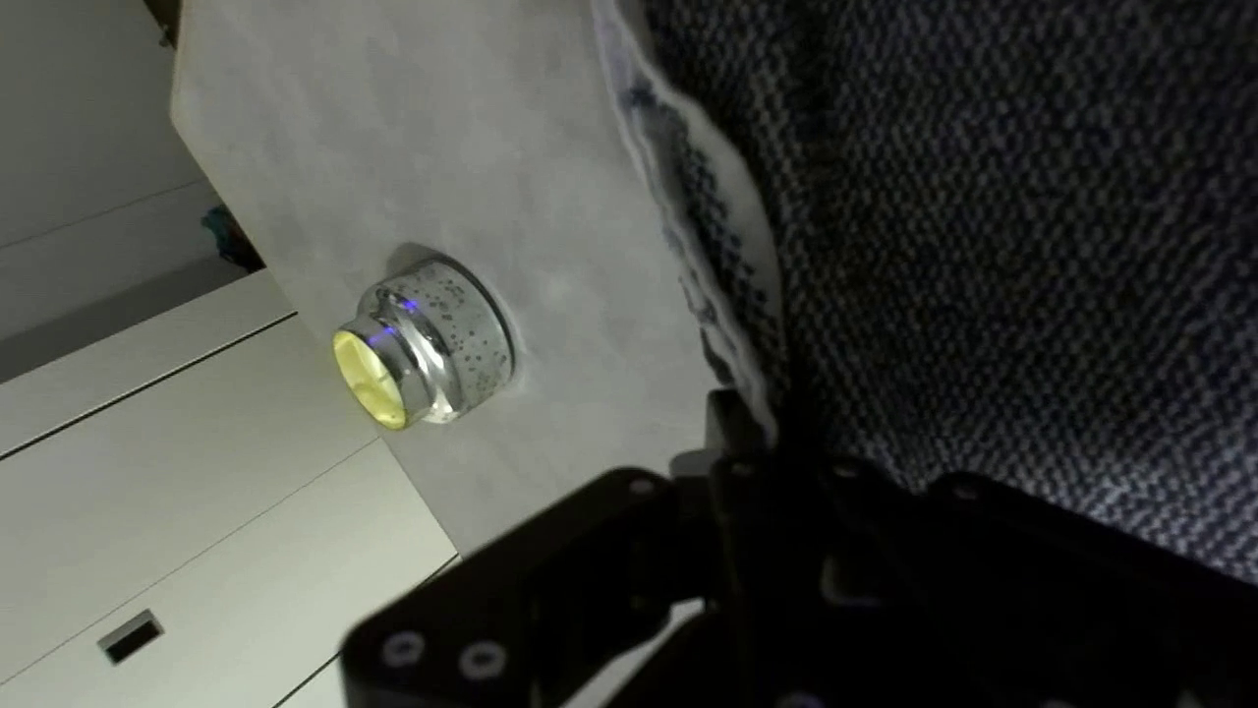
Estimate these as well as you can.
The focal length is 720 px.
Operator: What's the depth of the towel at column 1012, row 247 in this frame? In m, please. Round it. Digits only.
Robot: 0.15
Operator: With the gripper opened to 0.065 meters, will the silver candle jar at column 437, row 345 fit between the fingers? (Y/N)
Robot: N.
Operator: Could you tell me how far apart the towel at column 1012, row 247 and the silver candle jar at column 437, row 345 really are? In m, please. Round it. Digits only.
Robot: 0.26
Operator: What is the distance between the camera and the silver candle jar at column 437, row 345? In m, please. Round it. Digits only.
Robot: 0.35
